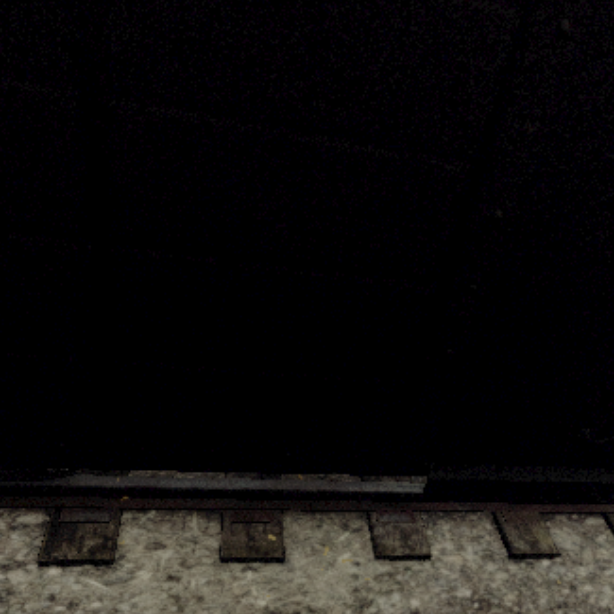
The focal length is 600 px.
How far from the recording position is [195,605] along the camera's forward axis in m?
3.57

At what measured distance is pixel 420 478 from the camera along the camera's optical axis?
4.71 m

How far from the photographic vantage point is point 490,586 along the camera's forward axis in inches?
154

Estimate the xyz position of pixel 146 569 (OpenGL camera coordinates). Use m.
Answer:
(-0.96, -1.63, -3.72)

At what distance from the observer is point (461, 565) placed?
13.1ft

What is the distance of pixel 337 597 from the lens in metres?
3.71

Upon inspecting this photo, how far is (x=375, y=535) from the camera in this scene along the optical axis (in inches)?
161

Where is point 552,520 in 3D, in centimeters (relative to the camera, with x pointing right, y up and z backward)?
(200, -172, -449)

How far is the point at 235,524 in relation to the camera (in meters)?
4.04

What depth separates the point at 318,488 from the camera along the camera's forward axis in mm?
4173

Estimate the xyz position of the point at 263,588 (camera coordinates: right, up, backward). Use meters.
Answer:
(-0.25, -1.78, -3.70)

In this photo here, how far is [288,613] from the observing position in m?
3.61
